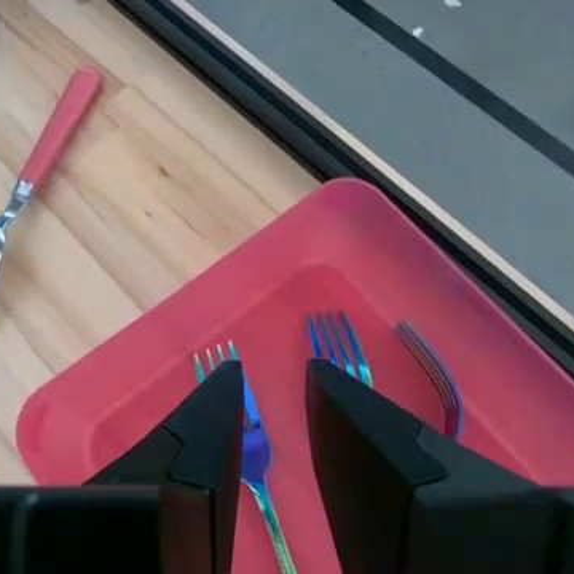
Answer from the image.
In 3D, how far are the fingertips from the shiny blue fork at (283, 550)? A rough figure will do. Around 16 cm.
How far does the hand have to reach forward to get level with the red tray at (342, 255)? A rough figure will do. Around 18 cm.
Which direction, left or right, aligns the end effector with the red tray? Right.
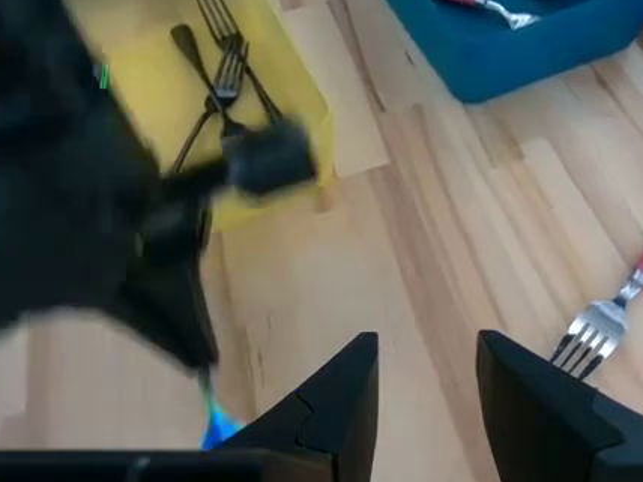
In 3D, how far are the fingertips from the dark fork at (221, 24)? A rough figure will do. Around 44 cm.
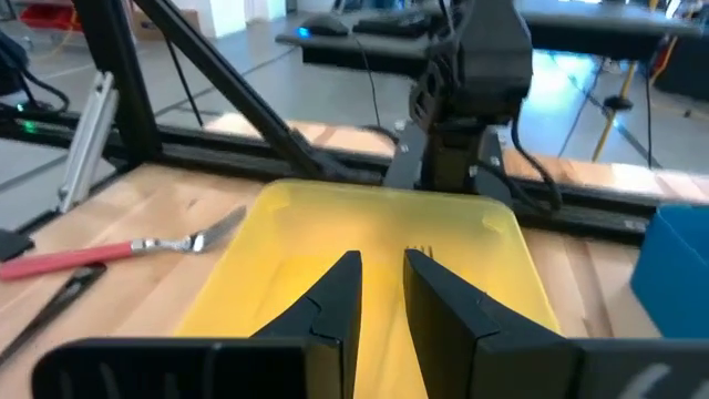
In 3D, how far are the fingertips from the yellow tray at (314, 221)? A rough figure will do. Around 20 cm.
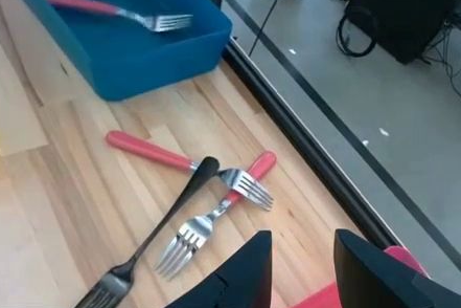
In 3D, how far are the fingertips from the red-handled fork at (233, 176)? A rough figure will do. Around 26 cm.
